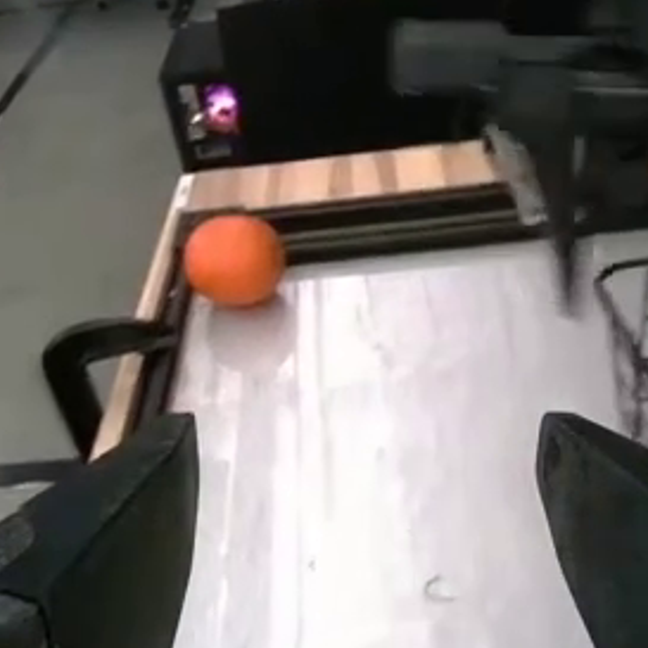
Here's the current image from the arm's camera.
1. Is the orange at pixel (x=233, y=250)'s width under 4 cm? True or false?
false
